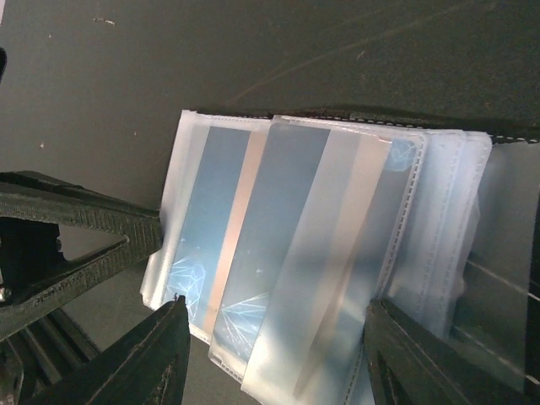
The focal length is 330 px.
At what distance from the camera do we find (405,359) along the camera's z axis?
0.065m

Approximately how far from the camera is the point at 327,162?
0.354 feet

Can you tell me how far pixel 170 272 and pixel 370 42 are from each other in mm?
128

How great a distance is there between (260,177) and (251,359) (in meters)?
0.067

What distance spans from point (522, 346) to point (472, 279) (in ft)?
0.062

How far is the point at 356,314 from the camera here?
0.097 metres

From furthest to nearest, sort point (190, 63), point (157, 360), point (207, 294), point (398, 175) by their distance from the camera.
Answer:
1. point (190, 63)
2. point (207, 294)
3. point (398, 175)
4. point (157, 360)

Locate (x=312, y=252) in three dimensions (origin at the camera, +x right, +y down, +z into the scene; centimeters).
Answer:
(1.5, 1.6, 10.8)

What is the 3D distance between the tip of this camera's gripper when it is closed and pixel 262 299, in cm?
2.5

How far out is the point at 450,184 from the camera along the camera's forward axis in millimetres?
84

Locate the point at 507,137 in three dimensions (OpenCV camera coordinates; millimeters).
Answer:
(68, -19, 91)

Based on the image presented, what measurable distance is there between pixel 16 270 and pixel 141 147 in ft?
0.313

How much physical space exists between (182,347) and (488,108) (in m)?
0.109

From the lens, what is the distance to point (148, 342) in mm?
68

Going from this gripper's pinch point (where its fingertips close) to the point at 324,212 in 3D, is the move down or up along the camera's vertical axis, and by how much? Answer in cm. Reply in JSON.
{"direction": "up", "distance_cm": 3.0}

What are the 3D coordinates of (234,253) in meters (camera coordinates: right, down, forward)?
(-0.013, 0.020, 0.132)

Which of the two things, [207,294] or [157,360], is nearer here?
[157,360]

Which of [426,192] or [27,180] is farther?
[27,180]

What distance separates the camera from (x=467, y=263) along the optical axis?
0.094 m

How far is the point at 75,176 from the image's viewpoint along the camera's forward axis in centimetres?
25.5

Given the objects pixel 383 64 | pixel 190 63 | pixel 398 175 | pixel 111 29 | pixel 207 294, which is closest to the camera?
pixel 398 175

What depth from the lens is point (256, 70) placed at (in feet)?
0.497

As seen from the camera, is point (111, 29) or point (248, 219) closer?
point (248, 219)

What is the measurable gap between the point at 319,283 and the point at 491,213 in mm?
53

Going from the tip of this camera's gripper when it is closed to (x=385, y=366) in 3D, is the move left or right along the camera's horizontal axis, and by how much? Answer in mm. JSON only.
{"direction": "right", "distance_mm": 26}

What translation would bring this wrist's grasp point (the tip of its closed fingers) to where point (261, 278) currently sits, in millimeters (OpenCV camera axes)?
(-5, -6, 26)

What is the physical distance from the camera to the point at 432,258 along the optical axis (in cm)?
8.8
